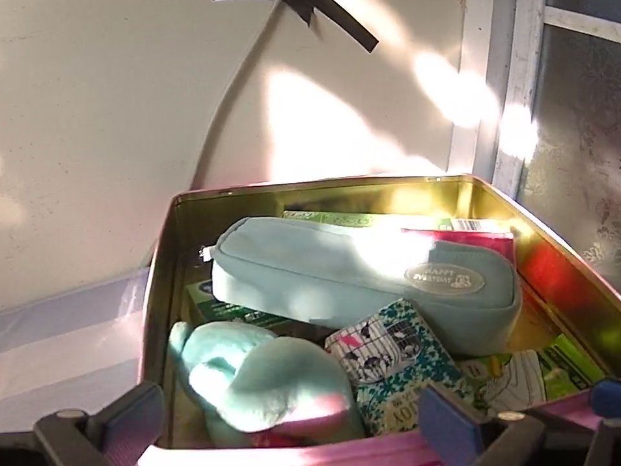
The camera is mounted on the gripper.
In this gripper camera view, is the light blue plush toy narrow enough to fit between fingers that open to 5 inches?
Yes.

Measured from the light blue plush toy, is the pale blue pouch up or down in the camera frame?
Up.

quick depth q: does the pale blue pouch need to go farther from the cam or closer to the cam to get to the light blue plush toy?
Closer.

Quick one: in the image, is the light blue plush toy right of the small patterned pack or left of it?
Left.

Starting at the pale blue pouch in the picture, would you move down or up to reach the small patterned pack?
Down.

